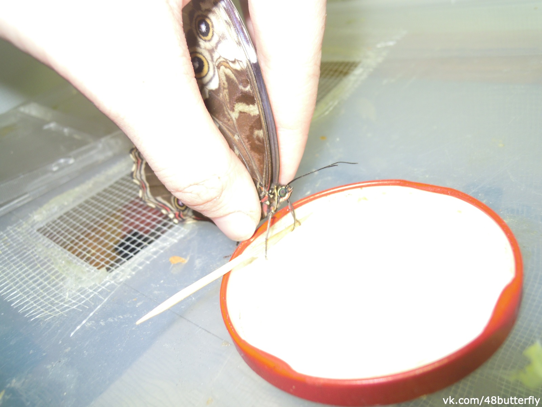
(1) For a two-finger grasp, how wide is the wooden toothpick @ (216,274) in mm?
Solution: I'd say 2 mm.
(2) From where this photo was taken, how far away is the white liquid in lid in mm?
Solution: Roughly 134 mm from the viewpoint.
(3) Depth to the wooden toothpick @ (216,274), please. Report lengths in mm.
Solution: Close to 136 mm.
(4) How long does the white liquid in lid measure from end to end in mm?
Solution: Around 71 mm, longest side.
